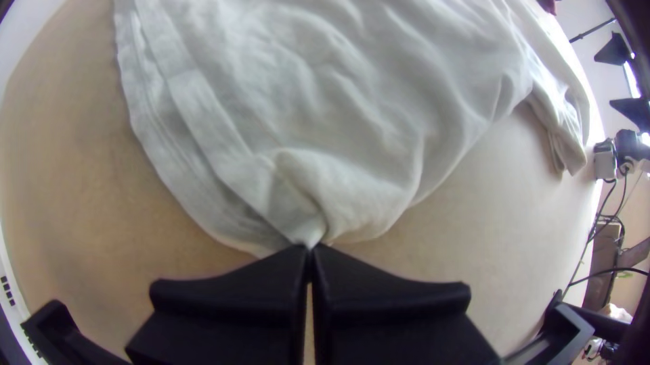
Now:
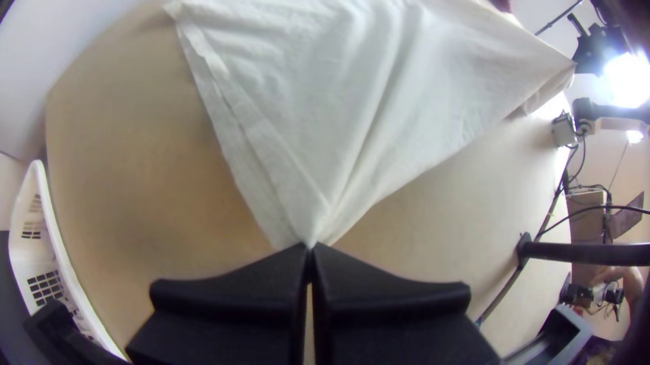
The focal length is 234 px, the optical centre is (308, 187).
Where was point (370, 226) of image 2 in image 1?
hidden
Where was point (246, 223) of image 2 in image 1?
hidden
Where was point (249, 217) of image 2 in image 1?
hidden
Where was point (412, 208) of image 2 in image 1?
hidden
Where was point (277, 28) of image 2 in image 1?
out of view
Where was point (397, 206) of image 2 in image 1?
hidden
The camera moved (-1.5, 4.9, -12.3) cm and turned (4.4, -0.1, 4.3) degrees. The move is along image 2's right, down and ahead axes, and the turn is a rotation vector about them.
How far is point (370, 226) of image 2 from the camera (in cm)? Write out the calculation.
In image 1: hidden, so can't triangulate
Depth by eye ≈ 23.7 cm
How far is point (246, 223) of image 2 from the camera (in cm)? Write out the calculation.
In image 1: hidden, so can't triangulate
Depth by eye ≈ 22.6 cm
